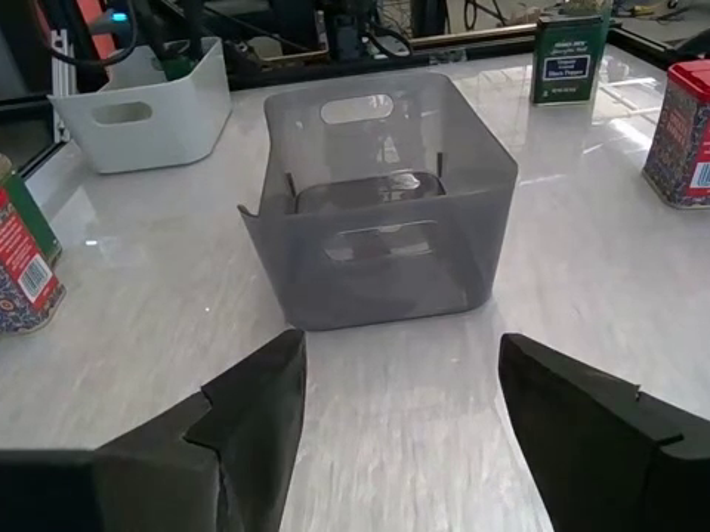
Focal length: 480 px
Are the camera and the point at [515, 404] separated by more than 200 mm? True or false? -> False.
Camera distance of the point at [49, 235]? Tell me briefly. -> It's roughly 372 mm from the lens.
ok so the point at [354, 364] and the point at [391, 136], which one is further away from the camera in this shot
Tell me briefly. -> the point at [391, 136]
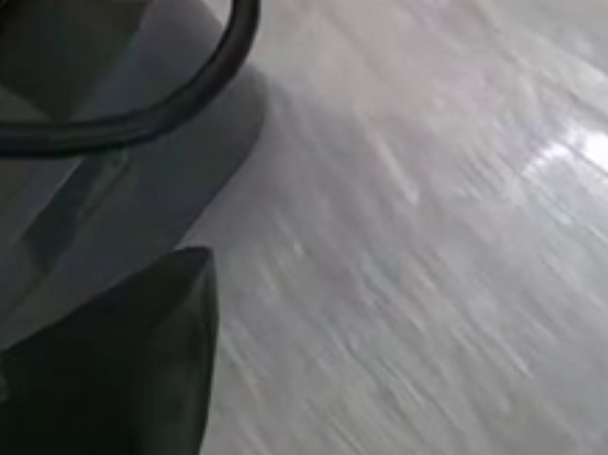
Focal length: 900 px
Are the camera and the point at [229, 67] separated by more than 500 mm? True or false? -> False.
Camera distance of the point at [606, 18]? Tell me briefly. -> It's roughly 238 mm from the lens.
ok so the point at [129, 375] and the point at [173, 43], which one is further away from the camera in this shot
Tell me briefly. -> the point at [173, 43]
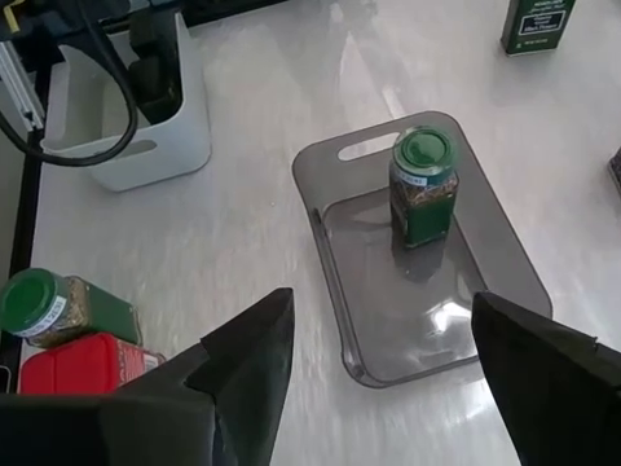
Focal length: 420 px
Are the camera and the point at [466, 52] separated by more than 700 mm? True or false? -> False.
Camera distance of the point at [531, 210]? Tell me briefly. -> It's roughly 375 mm from the lens.
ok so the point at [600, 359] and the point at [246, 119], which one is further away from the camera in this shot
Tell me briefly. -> the point at [246, 119]
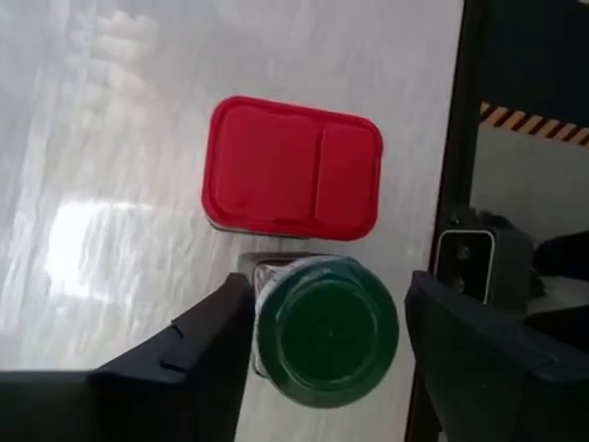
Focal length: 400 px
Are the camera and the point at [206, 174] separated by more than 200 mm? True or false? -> False.
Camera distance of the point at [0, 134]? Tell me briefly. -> It's roughly 190 mm from the lens.
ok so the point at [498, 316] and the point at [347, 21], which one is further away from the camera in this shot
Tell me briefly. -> the point at [347, 21]
